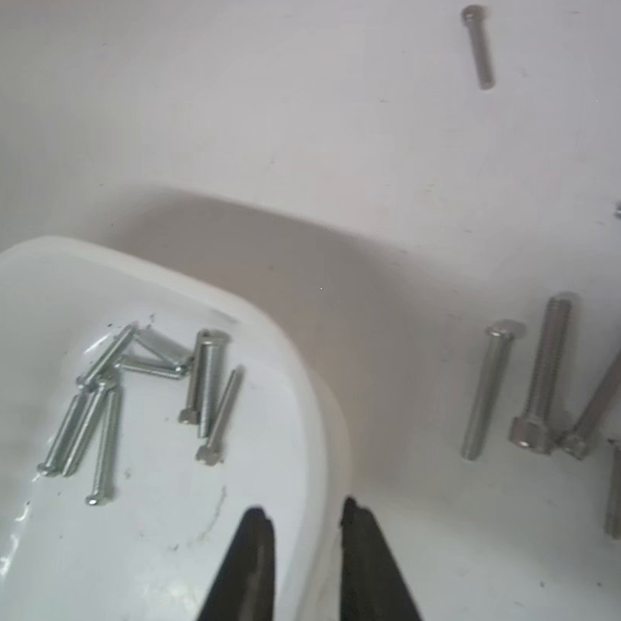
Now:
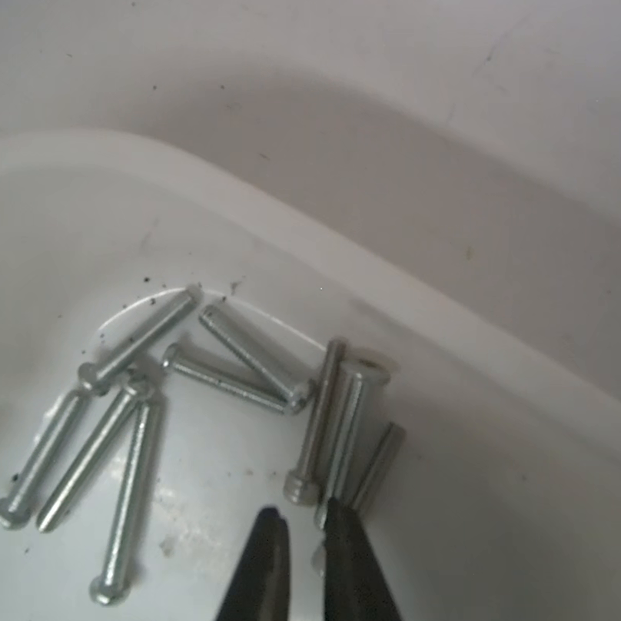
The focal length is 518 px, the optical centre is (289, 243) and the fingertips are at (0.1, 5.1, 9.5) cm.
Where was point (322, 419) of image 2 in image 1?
[197, 374]
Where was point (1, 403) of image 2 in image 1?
[38, 405]
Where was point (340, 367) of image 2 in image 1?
[203, 344]
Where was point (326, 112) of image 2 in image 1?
[192, 211]
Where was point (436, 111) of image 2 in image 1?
[245, 195]
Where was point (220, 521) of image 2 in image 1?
[154, 451]
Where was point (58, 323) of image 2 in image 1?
[64, 356]
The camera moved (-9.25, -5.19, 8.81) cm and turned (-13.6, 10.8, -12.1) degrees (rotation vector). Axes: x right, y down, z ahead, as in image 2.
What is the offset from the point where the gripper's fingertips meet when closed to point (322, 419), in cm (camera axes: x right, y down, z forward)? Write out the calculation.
Match in image 1: (197, 374)
Lens distortion: small
Without the rotation = (197, 374) rotated by (13.6, -10.8, 12.1) degrees = (82, 219)
Parallax in x = 82 − 322 = -240 px
Pixels from centre = 82 − 289 = -207 px
Depth = (focal length × move right − pixels from centre × move ahead) ÷ parallax = (518 × (-9.25) − (-207) × 8.81) ÷ (-240) = (-4791.5 − (-1823.67)) ÷ (-240) = -2967.83 ÷ (-240) = 12.4 cm
Right of the camera ≈ 0.8 cm
Down from the camera ≈ 3.9 cm
Offset = (right, down, depth) − fingertips = (0.8, 3.9, 12.4) − (0.1, 5.1, 9.5) = (0.7, -1.2, 2.9) cm
Between the fingers? no
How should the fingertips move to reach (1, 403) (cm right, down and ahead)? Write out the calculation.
Match in image 1: (38, 405)
Lens distortion: small
Without the rotation = (38, 405) rotated by (13.6, -10.8, 12.1) degrees = (-103, 218)
Parallax in y = 218 − 403 = -185 px
Pixels from centre = 218 − 243 = -25 px
Depth = (focal length × move down − pixels from centre × move ahead) ÷ parallax = (518 × (-5.19) − (-25) × 8.81) ÷ (-185) = (-2688.42 − (-220.25)) ÷ (-185) = -2468.17 ÷ (-185) = 13.3 cm
Right of the camera ≈ -7.4 cm
Down from the camera ≈ 3.9 cm
Offset = (right, down, depth) − fingertips = (-7.4, 3.9, 13.3) − (0.1, 5.1, 9.5) = (-7.5, -1.2, 3.8) cm
Between the fingers? no
